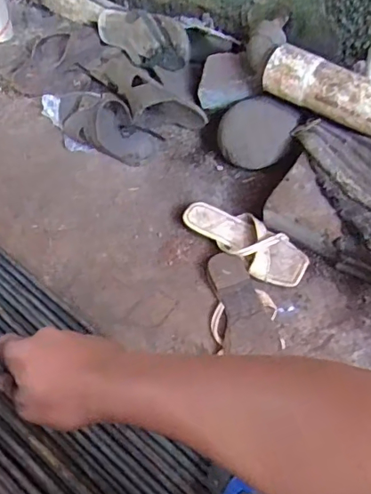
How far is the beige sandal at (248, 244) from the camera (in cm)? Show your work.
Edges: (186, 207), (303, 277)
True size ≈ 24.6 cm
Size in the image = √((303 − 186)² + (277 − 207)²) = 136 px
Focal length ≈ 510 px
Distance from the camera = focal length × true size ÷ size in the image = 510 × 24.6 ÷ 136 = 92.2 cm
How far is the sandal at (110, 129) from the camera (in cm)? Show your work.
Edges: (60, 102), (159, 150)
True size ≈ 24.2 cm
Size in the image = √((159 − 60)² + (150 − 102)²) = 110 px
Distance from the camera = focal length × true size ÷ size in the image = 510 × 24.2 ÷ 110 = 112.2 cm
